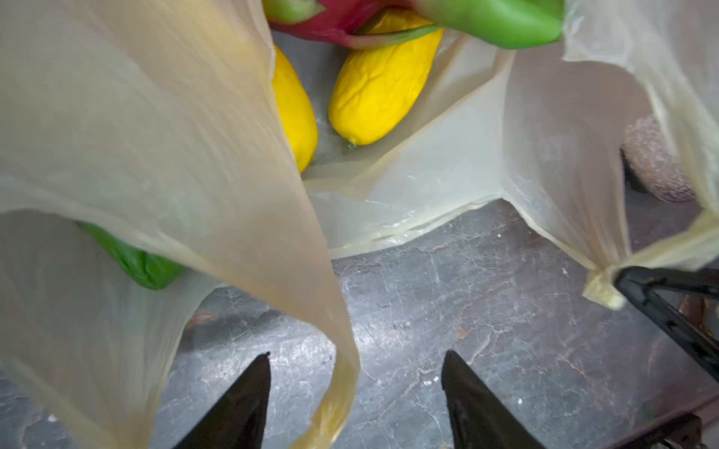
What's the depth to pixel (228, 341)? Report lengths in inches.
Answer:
6.0 inches.
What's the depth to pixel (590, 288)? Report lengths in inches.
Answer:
6.5 inches.
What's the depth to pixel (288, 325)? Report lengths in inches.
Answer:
6.5 inches.
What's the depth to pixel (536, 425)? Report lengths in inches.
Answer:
9.6 inches.
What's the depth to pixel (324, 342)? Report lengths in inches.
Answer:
6.8 inches.
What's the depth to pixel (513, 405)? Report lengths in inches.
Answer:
9.2 inches.
